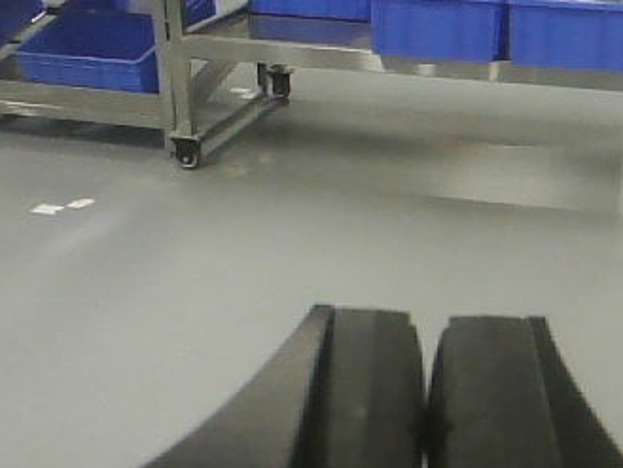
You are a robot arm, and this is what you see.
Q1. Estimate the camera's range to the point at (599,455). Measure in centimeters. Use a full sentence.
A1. Measured from the camera, the point at (599,455) is 9 cm away.

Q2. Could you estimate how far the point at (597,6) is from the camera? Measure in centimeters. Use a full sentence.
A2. Along the camera's viewing axis, the point at (597,6) is 210 cm out.

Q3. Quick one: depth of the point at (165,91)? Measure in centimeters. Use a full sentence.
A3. The distance from the camera to the point at (165,91) is 269 cm.

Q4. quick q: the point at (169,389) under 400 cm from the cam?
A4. yes

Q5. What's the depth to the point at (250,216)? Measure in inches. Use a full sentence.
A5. In camera coordinates, the point at (250,216) has a depth of 95 in.

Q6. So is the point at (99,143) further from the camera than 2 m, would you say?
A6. yes

